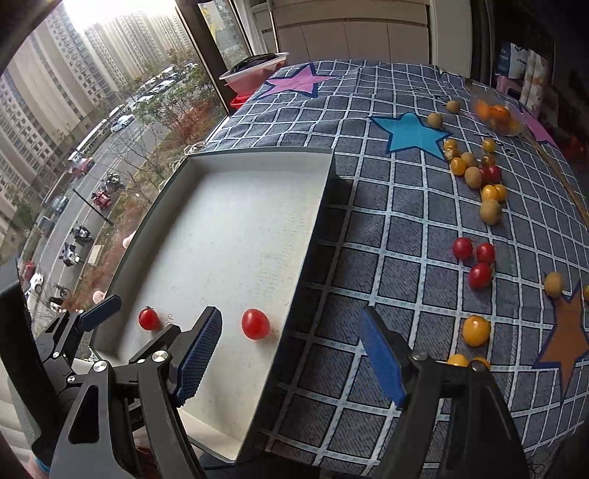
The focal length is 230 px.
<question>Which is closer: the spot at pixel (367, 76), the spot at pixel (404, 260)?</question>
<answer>the spot at pixel (404, 260)</answer>
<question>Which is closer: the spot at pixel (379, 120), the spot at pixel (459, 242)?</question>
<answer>the spot at pixel (459, 242)</answer>
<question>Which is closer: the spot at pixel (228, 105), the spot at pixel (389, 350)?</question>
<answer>the spot at pixel (389, 350)</answer>
